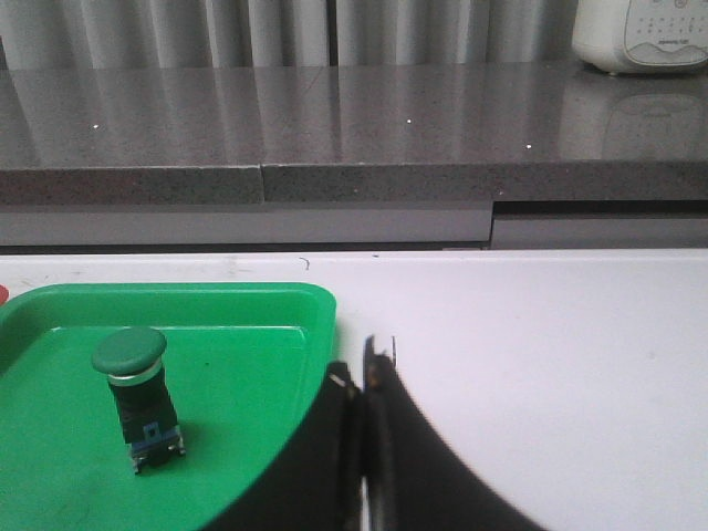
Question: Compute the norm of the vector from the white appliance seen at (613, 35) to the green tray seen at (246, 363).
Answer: roughly 74.5 centimetres

